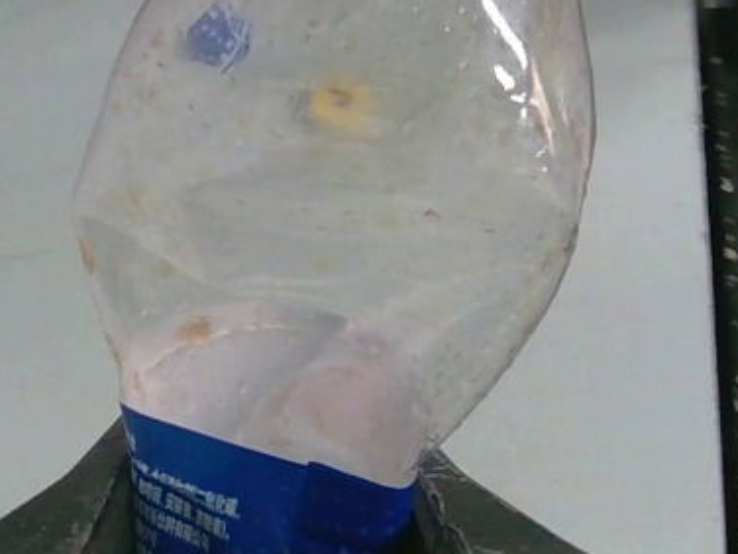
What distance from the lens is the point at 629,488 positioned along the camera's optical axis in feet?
1.085

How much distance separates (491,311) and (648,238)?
0.305 m

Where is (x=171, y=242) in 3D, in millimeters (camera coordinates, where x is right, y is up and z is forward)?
(-23, 4, 94)

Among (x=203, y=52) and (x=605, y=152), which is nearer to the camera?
(x=203, y=52)

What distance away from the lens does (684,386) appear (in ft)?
1.137

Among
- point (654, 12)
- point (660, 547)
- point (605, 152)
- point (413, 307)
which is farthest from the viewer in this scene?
point (654, 12)

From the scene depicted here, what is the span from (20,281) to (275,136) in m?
0.343

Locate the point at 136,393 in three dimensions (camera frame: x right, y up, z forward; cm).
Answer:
(-2.8, -1.4, 9.8)

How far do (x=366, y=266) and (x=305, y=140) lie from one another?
0.049ft

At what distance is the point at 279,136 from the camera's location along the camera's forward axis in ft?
0.299

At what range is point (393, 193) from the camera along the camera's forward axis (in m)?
0.089

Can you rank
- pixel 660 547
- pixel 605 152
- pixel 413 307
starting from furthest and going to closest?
pixel 605 152, pixel 660 547, pixel 413 307

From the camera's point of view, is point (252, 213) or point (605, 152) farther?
point (605, 152)

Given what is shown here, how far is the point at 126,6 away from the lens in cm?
46.6

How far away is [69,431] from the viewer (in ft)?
1.178

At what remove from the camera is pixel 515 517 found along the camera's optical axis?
3.75 inches

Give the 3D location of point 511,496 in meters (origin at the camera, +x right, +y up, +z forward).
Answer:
(0.055, -0.086, 0.333)

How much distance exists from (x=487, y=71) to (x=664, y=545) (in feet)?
0.914

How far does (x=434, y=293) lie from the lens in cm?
8.9

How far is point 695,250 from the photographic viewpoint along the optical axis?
37.2cm

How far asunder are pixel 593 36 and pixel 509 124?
36.3 cm
